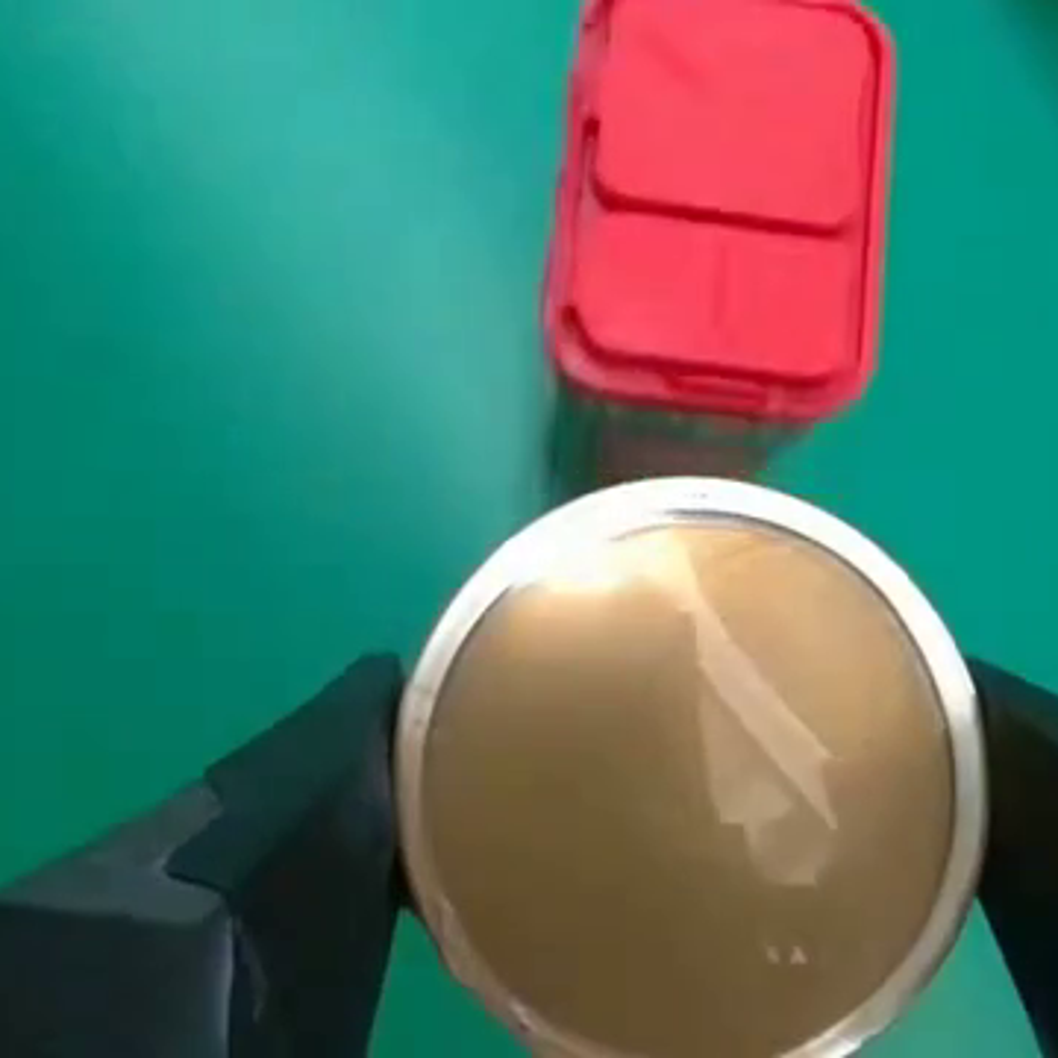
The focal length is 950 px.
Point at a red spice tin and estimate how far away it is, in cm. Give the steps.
Location: (712, 268)
Endpoints: (556, 228), (878, 252)
Size in pixels = sqrt((878 - 556)^2 + (252 - 228)^2) = 323 px
Real size ≈ 4.5 cm
Depth = focal length * real size / size in pixels = 950 * 4.5 / 323 = 13.2 cm
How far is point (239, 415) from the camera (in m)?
0.21
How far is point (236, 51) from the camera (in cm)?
22.5
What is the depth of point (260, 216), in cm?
21.9
